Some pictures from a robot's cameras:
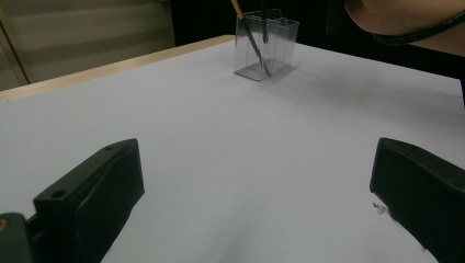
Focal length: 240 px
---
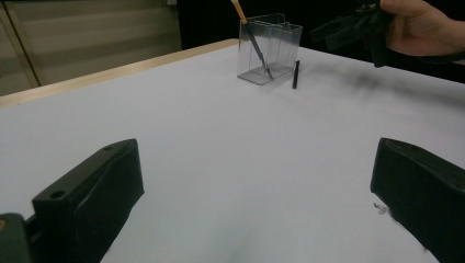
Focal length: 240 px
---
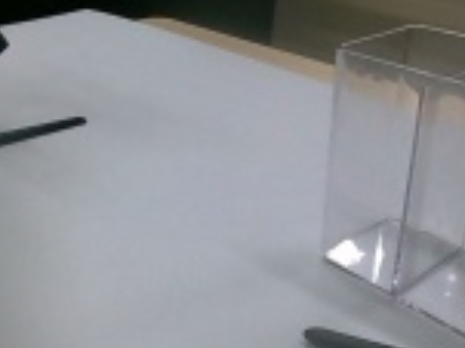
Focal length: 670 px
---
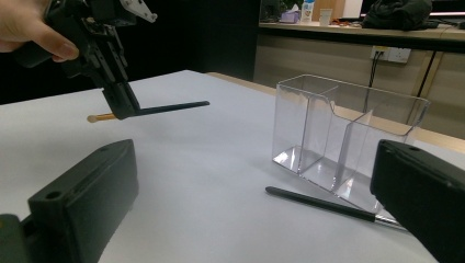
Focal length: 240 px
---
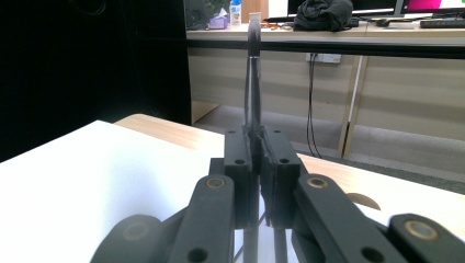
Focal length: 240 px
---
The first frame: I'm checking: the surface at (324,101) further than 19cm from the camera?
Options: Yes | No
Yes
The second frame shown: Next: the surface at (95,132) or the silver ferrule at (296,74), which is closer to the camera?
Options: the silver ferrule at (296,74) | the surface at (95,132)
the surface at (95,132)
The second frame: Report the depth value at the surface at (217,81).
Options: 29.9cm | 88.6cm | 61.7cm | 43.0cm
43.0cm
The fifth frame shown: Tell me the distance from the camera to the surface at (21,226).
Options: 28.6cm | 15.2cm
28.6cm
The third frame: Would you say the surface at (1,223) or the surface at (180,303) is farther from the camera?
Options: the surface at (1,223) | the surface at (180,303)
the surface at (1,223)
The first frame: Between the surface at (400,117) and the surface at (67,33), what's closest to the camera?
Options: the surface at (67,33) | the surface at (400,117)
the surface at (400,117)
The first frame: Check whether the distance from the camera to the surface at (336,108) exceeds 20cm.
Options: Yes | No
Yes
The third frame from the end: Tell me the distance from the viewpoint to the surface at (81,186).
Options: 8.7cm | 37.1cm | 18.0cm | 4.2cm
37.1cm
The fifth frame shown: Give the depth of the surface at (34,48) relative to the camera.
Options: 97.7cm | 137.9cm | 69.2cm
97.7cm
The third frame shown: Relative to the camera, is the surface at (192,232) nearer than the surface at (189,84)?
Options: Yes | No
Yes
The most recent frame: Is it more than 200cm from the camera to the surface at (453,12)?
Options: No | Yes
No
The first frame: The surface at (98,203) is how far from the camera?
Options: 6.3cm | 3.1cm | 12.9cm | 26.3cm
6.3cm
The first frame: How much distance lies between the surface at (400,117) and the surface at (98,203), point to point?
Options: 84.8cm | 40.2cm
40.2cm
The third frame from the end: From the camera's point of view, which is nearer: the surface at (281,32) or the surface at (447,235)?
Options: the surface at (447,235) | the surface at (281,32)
the surface at (447,235)
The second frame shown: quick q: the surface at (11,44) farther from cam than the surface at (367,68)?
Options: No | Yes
Yes
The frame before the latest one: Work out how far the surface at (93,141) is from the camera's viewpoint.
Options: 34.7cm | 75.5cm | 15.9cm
34.7cm
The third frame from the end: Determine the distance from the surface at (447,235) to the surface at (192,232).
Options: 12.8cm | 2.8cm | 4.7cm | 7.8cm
12.8cm
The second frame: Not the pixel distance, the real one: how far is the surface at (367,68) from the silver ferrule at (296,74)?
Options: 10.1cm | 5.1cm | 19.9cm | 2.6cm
19.9cm
